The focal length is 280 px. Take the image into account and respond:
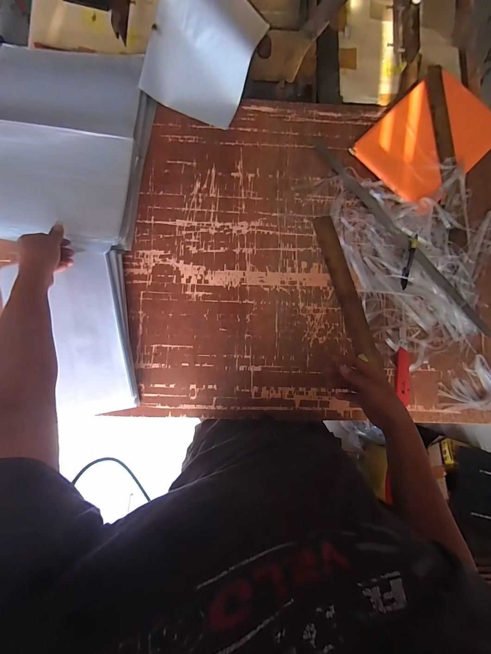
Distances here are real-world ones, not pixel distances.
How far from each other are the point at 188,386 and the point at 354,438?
0.958m

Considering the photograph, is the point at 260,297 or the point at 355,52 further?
the point at 355,52

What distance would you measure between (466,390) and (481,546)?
684mm

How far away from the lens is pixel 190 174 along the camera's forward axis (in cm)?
67.5

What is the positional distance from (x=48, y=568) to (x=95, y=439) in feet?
1.463

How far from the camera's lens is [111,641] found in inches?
5.93

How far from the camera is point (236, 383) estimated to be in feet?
2.067

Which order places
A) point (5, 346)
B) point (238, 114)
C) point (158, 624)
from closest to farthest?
point (158, 624) → point (5, 346) → point (238, 114)

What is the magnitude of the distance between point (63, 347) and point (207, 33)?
2.519 feet

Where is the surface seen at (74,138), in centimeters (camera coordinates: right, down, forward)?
(-37.1, -40.8, 60.4)

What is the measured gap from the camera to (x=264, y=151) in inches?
27.18

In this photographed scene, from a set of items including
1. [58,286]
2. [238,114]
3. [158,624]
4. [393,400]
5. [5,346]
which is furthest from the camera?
[238,114]

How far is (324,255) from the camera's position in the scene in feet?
2.184

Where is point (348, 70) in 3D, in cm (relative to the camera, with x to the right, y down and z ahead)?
(27.3, -68.0, 73.9)

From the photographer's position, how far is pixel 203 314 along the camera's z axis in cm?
64.0

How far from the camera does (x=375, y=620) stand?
17.0 centimetres

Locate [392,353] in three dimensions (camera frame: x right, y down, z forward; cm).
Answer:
(33.8, 6.1, 64.2)

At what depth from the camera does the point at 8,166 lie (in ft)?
1.938

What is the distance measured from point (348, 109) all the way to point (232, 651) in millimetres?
965

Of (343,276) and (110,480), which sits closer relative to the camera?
(110,480)

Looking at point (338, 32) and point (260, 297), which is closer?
point (260, 297)

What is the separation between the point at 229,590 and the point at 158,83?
91.5cm

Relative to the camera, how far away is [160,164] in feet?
2.225
